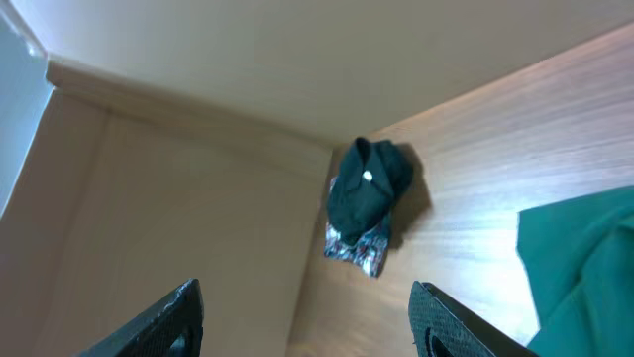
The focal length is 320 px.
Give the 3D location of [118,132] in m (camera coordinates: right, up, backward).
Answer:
(-0.517, 0.120, -0.843)

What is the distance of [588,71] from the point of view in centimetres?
37.3

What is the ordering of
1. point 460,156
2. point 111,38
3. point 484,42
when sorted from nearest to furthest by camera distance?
point 484,42 → point 460,156 → point 111,38

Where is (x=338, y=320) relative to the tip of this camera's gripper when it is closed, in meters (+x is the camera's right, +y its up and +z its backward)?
(0.055, -0.283, -0.617)

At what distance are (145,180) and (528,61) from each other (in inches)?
34.37

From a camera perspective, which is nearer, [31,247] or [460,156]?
[460,156]

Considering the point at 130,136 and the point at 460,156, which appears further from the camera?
the point at 130,136

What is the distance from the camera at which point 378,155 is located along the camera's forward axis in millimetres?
631

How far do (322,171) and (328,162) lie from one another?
33mm

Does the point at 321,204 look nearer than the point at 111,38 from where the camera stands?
No

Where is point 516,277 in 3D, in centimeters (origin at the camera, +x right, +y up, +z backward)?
(24.2, -11.8, -37.9)

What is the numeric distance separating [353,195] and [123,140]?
633mm

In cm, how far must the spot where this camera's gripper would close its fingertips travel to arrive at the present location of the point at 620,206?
34.0

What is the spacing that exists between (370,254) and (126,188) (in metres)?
0.65

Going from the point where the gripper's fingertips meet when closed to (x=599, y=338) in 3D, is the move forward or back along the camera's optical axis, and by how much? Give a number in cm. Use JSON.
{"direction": "forward", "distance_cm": 16.1}

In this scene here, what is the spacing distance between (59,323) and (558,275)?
99.7cm

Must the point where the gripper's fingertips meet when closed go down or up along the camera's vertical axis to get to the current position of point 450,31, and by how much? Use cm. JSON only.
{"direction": "up", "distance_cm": 22.9}

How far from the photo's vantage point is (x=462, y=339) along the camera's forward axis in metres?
0.07

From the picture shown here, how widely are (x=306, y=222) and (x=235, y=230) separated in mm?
214

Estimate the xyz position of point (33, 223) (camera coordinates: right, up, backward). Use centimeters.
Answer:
(-67.1, -11.0, -76.1)

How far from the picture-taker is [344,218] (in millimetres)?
648

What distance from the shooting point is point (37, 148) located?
0.77 metres

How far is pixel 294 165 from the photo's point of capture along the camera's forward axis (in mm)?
986

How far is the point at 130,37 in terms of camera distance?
0.63 meters

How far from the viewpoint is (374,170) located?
61.8 cm

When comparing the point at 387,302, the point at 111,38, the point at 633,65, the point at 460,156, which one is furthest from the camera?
the point at 111,38

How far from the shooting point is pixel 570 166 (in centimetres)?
36.1
